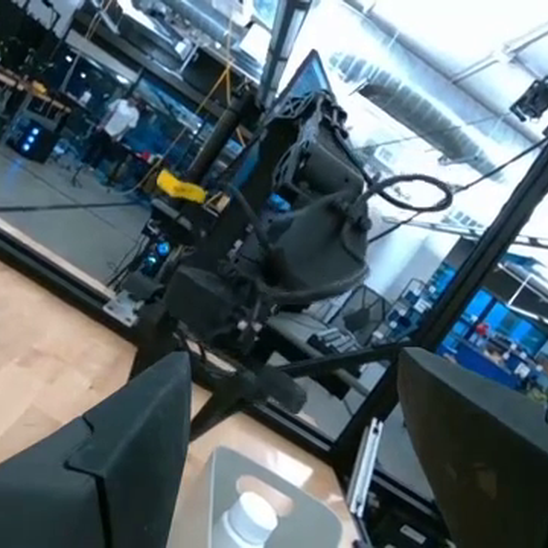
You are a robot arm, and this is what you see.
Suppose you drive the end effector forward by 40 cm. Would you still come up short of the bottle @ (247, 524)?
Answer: no
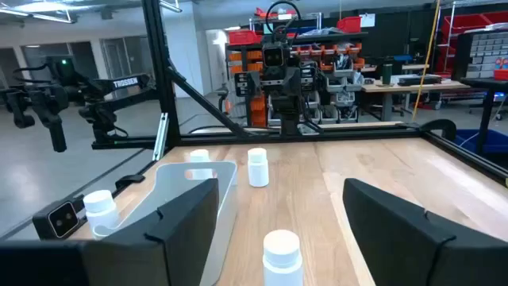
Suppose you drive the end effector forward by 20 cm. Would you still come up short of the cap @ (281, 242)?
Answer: no
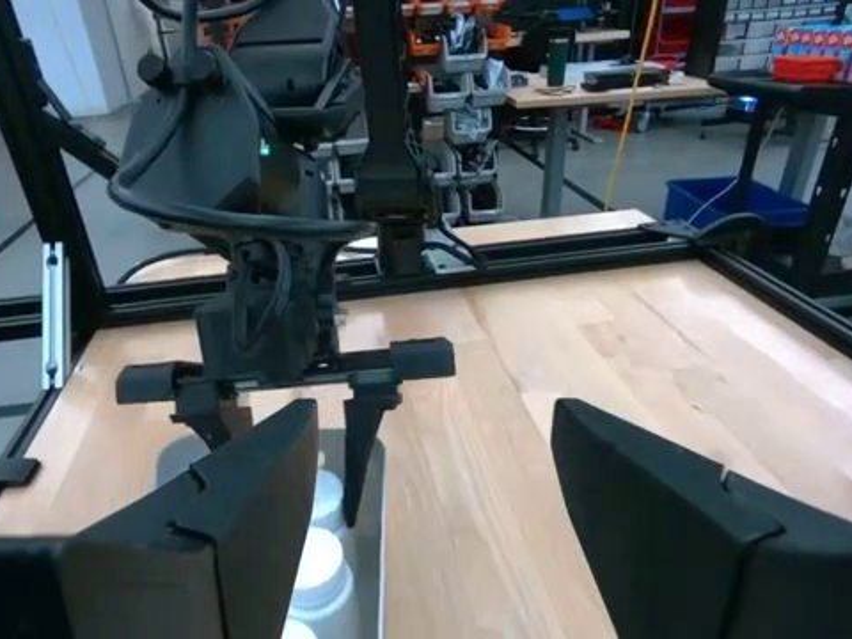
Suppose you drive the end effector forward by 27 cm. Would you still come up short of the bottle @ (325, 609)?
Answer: no
